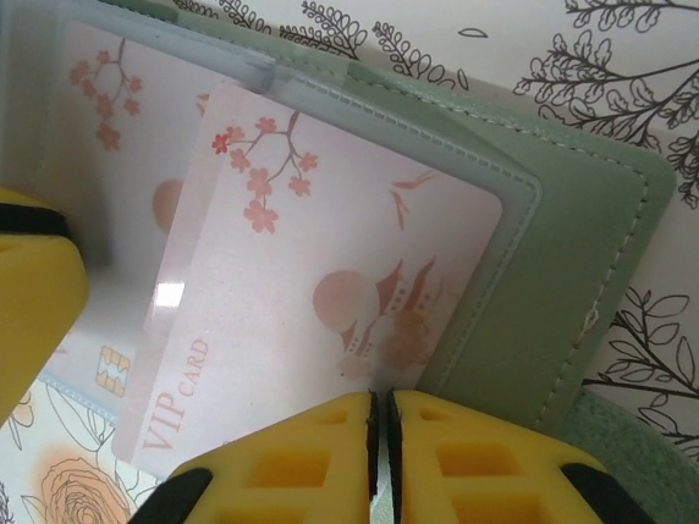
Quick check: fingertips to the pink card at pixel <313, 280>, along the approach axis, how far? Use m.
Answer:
The pink card at pixel <313, 280> is 0.009 m ahead.
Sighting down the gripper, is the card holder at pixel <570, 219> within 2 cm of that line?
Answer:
no
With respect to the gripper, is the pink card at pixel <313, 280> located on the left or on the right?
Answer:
Should be left.
